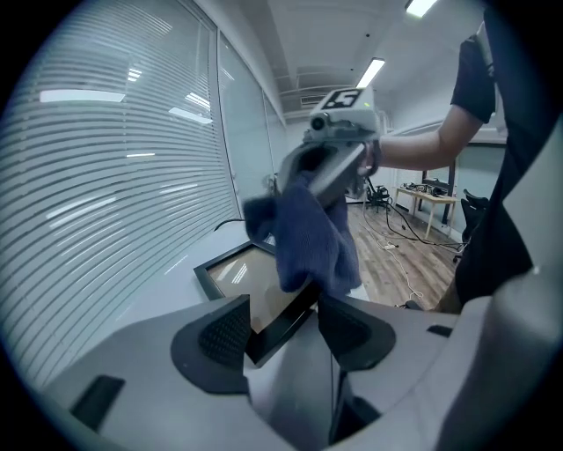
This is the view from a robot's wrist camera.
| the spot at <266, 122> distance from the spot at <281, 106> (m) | 1.534 |
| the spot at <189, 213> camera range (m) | 0.461 |
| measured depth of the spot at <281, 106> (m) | 2.231 |
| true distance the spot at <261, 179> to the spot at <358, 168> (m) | 1.206 |
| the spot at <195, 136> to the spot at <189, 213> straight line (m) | 0.347 |
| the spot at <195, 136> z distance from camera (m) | 0.460 |
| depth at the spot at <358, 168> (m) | 0.131 |
